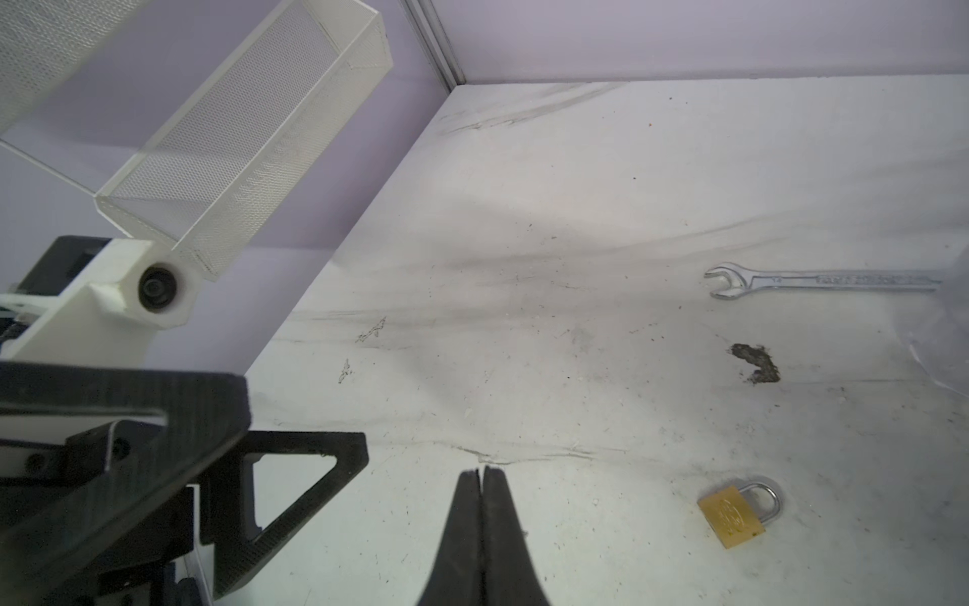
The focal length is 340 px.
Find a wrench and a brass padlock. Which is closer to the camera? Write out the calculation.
Wrench: pixel (735, 272), depth: about 26.7 cm
Brass padlock: pixel (735, 522), depth: about 20.0 cm
Compare the depths: 20.0 < 26.7
Answer: brass padlock
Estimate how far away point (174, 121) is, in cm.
37.6
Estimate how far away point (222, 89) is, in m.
0.395
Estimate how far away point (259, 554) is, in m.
0.150
